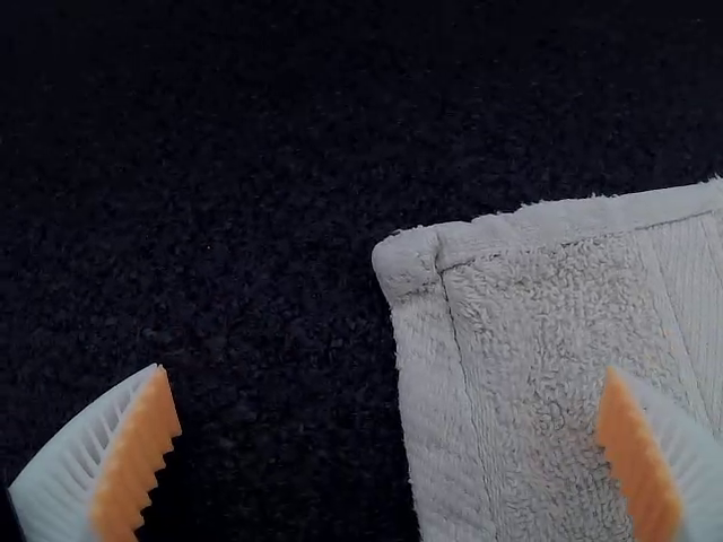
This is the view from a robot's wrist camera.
What's the distance from my viewpoint to the point at x=493, y=84?
[A] 0.15 meters
[B] 0.32 meters
=> A
Tell me how far into the scene the point at x=672, y=489 sits, measured from the camera.
[A] 0.08 meters
[B] 0.12 meters
=> A
Which is nearer to us in this shot, the point at x=137, y=472 or the towel at x=542, y=328?
[A] the towel at x=542, y=328
[B] the point at x=137, y=472
=> B
Where along the depth axis is the point at x=695, y=127, counting from the camera?
[A] 0.15 meters
[B] 0.09 meters
=> A
Tell me the distance between the camera and the point at x=656, y=370.
[A] 0.12 meters
[B] 0.19 meters
=> A
What distance is the point at x=581, y=211 from the camera at?
[A] 0.06 meters
[B] 0.13 meters
[C] 0.04 meters
[D] 0.09 meters
=> B
From the camera, how far is the point at x=549, y=329?
[A] 0.04 meters
[B] 0.07 meters
[C] 0.22 meters
[D] 0.12 meters
=> D
